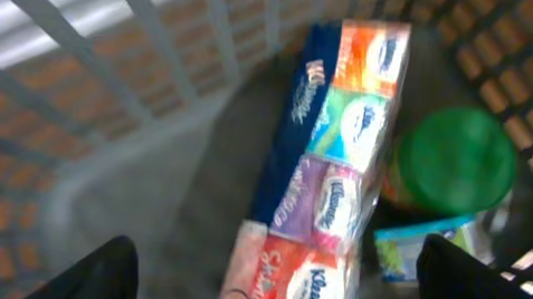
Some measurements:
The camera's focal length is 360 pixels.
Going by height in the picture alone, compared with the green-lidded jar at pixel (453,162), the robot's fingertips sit lower.
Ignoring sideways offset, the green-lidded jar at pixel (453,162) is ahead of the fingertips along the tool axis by 11.7 cm.
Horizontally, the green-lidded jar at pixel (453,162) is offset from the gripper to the right.
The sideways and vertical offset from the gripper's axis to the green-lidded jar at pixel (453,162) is 9.9 cm to the right and 4.3 cm down.
